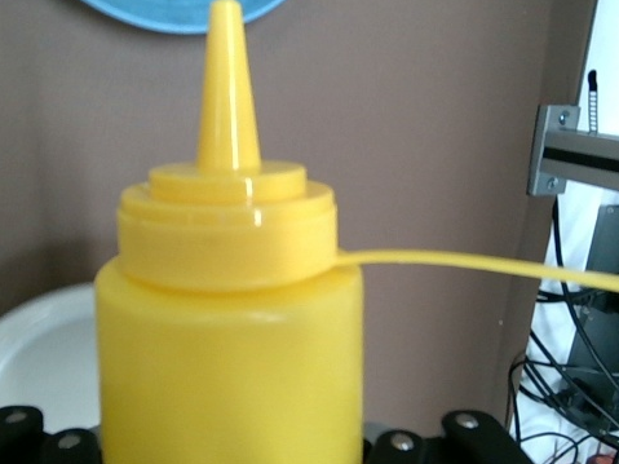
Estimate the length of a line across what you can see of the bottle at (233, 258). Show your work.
Physical span ~ 4.1 cm
Endpoints: (115, 258), (335, 258)
Span in the image = 335 - 115 = 220 px
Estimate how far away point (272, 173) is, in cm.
9.0
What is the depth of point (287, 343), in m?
0.082
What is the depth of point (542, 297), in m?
0.507
